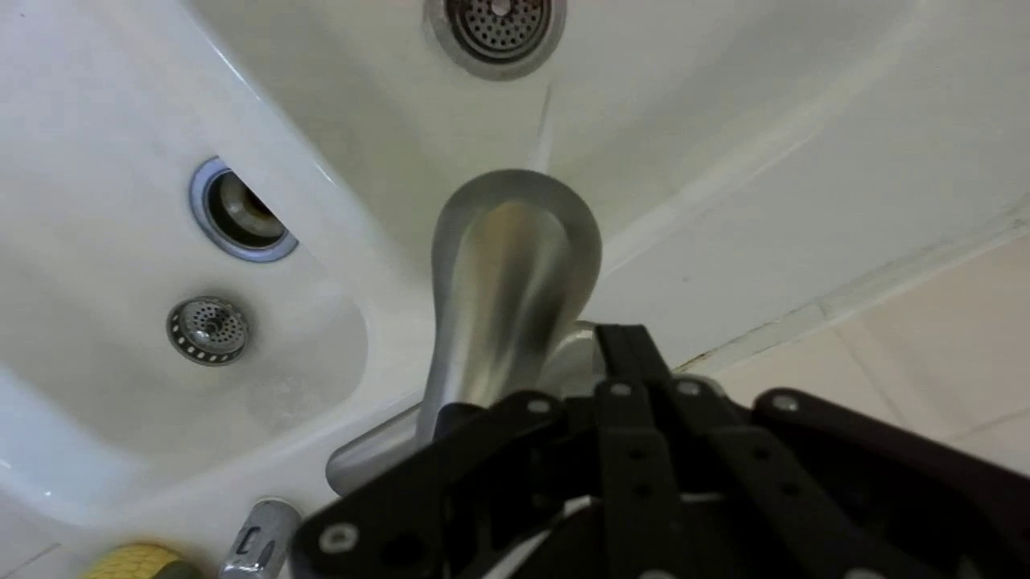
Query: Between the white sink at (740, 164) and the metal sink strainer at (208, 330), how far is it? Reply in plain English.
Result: Roughly 574 mm in a straight line.
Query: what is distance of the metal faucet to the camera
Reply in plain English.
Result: Roughly 176 mm from the viewpoint.
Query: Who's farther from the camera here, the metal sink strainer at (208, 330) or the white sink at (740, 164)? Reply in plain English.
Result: It's the metal sink strainer.
